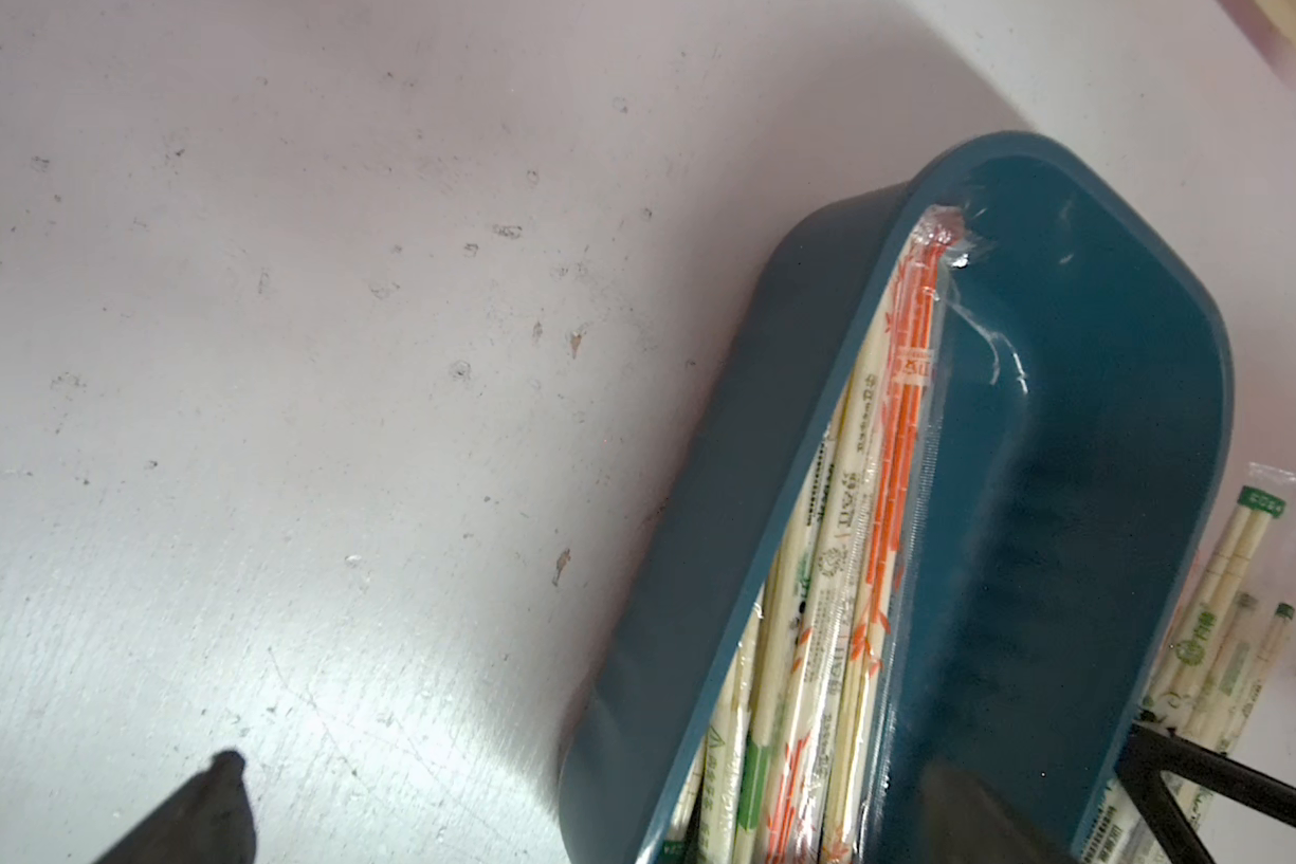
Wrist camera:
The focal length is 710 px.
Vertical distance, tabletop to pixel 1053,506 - 1.9 cm.
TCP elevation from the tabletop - 11.0 cm.
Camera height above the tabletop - 18.9 cm.
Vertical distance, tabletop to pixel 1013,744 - 3.5 cm.
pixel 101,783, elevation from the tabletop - 0.0 cm.
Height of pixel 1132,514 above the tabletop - 4.3 cm.
